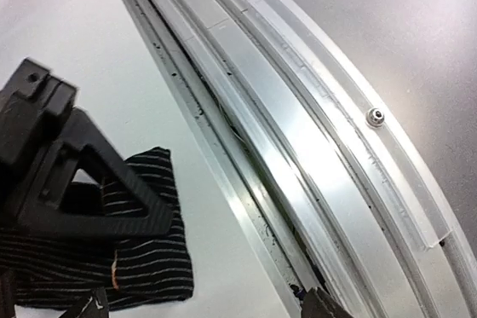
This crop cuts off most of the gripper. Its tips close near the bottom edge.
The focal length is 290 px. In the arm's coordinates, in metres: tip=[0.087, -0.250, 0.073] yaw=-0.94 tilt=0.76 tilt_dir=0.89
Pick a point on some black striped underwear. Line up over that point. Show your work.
Black striped underwear: at (140, 271)
Where the gripper would land: (235, 280)
Gap right in the image: about -0.054 m
Gap up in the image: about 0.006 m
Image right, in the arm's axes = (cos(yaw), sin(yaw)) = (cos(-0.94), sin(-0.94)) = (0.590, -0.808)
Image up, in the arm's axes = (-sin(yaw), cos(yaw)) = (0.808, 0.590)
Move = gap right * image right + gap up * image up = -0.054 * (0.590, -0.808) + 0.006 * (0.808, 0.590) = (-0.027, 0.047) m
Goal = tip + move = (0.087, -0.250) + (-0.027, 0.047) = (0.060, -0.203) m
Distance to move = sqrt((-0.027)^2 + 0.047^2) = 0.054 m
Lined up to begin with (within 0.02 m)? 0.054 >= 0.02, so no
